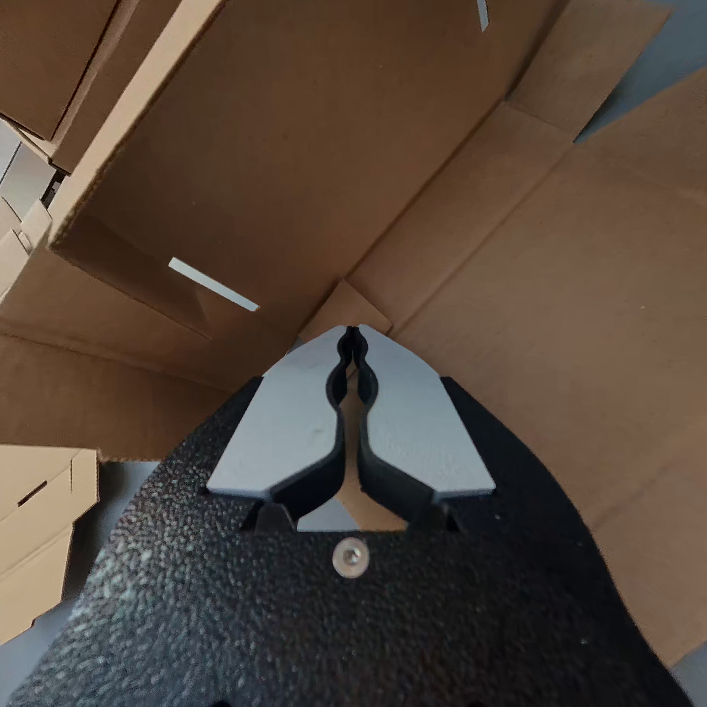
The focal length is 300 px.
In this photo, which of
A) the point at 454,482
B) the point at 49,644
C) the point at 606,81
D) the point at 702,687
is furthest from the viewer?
the point at 49,644

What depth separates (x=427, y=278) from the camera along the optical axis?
143 millimetres

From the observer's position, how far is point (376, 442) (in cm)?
7.3

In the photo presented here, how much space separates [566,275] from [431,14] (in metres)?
0.103

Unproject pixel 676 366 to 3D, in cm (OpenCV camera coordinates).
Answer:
(11.6, 0.4, 10.6)

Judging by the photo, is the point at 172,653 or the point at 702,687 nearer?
the point at 172,653

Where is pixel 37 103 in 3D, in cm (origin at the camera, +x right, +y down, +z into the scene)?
(-20.4, -16.2, 19.3)

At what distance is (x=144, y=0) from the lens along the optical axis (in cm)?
19.3

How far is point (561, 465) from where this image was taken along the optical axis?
11.5 centimetres

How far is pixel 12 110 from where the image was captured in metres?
0.187

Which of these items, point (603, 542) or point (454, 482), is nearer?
point (454, 482)

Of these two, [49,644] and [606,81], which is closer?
[606,81]

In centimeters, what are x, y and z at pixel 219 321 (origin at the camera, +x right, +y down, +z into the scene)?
(-5.8, -1.4, 12.8)

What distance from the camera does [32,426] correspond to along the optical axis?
0.080 m

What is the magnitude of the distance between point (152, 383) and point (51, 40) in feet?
0.790

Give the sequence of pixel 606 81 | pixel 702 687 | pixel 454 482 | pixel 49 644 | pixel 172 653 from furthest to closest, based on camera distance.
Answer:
pixel 49 644 → pixel 606 81 → pixel 702 687 → pixel 454 482 → pixel 172 653

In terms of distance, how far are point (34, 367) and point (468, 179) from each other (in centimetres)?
18.0

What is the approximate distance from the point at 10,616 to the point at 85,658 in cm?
27.3

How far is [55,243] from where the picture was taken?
0.075 m

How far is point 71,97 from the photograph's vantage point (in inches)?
7.96

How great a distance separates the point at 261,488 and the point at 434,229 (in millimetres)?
134

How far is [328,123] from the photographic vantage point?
0.101 metres

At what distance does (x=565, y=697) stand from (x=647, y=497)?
0.340 ft
